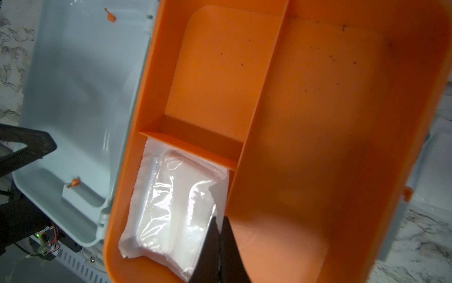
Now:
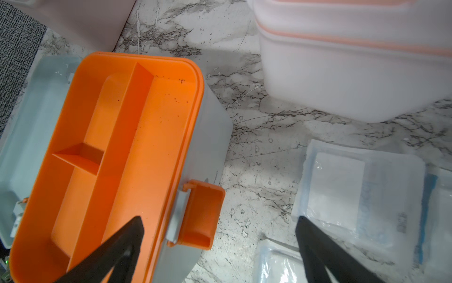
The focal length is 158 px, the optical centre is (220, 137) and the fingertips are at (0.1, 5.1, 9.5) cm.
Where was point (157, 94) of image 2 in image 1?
[297, 47]
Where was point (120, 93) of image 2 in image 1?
[222, 41]
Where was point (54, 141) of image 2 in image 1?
[139, 114]
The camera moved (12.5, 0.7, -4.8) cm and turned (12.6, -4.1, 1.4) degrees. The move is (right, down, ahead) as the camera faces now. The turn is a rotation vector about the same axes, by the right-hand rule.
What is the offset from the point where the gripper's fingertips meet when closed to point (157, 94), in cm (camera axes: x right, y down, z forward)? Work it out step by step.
Match in image 1: (297, 47)
Lens distortion: small
Without the rotation = (297, 47) rotated by (-12.6, 4.1, -1.4) degrees = (302, 84)
Shift in x = 302 - 157 = 145 px
Pixels from centre = 302 - 220 = 82 px
Depth = (focal length · move right - pixels from centre · move ahead) / shift = (158 · 12.5 - 82 · (-4.8)) / 145 = (1975 - (-393.6)) / 145 = 2368.6 / 145 = 16.3 cm
Right of the camera ≈ -6.4 cm
Down from the camera ≈ -4.1 cm
From the fingertips = (right, down, depth) - fingertips = (-6.4, -4.1, 16.3) - (0.1, 5.1, 9.5) = (-6.5, -9.2, 6.8) cm
Between the fingers? no
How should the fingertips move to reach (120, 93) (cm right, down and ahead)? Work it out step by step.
Match in image 1: (222, 41)
Lens distortion: small
Without the rotation = (222, 41) rotated by (-12.6, 4.1, -1.4) degrees = (231, 83)
Shift in x = 231 - 120 = 111 px
Pixels from centre = 231 - 220 = 11 px
Depth = (focal length · move right - pixels from centre · move ahead) / shift = (158 · 12.5 - 11 · (-4.8)) / 111 = (1975 - (-52.8)) / 111 = 2027.8 / 111 = 18.3 cm
Right of the camera ≈ -11.5 cm
Down from the camera ≈ -4.8 cm
From the fingertips = (right, down, depth) - fingertips = (-11.5, -4.8, 18.3) - (0.1, 5.1, 9.5) = (-11.6, -9.9, 8.8) cm
Between the fingers? no
